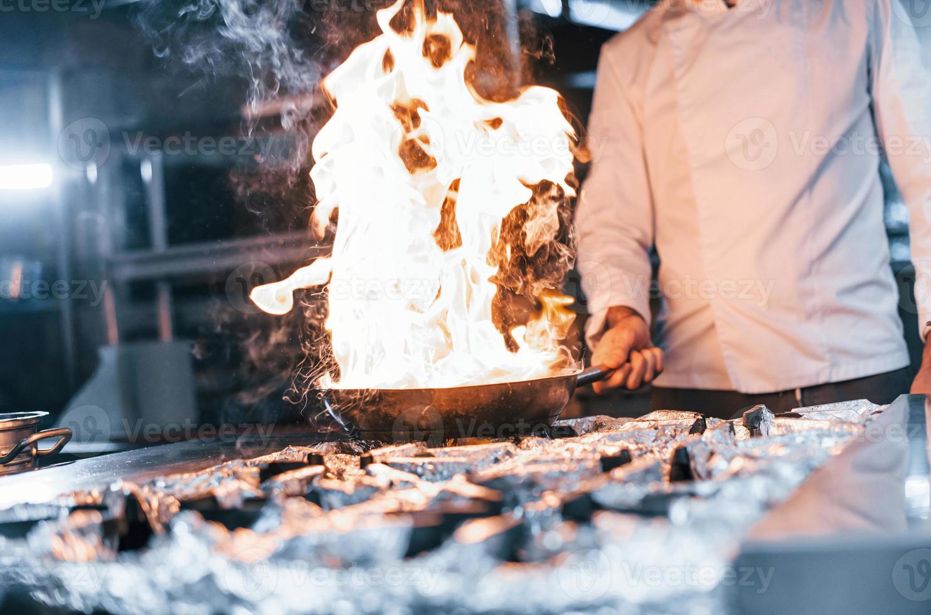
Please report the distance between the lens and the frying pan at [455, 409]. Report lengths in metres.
1.35
